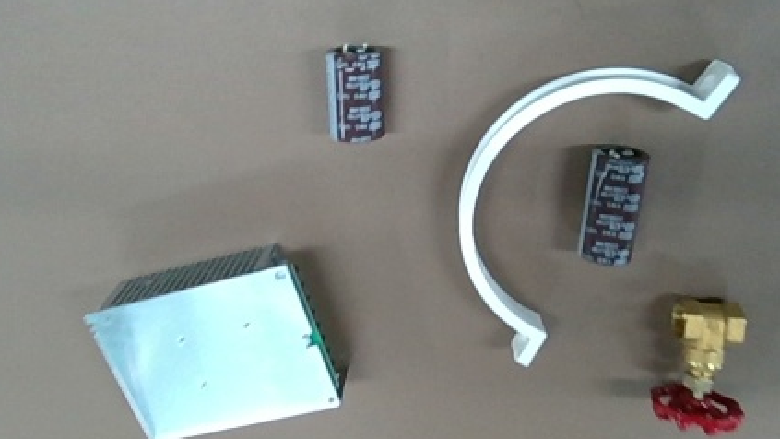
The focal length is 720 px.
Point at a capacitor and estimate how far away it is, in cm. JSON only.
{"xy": [618, 168], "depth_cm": 37.3}
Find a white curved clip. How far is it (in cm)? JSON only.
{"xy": [699, 98], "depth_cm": 35.8}
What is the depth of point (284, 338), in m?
0.42
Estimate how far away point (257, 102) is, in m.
0.40
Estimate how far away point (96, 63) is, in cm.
39.8
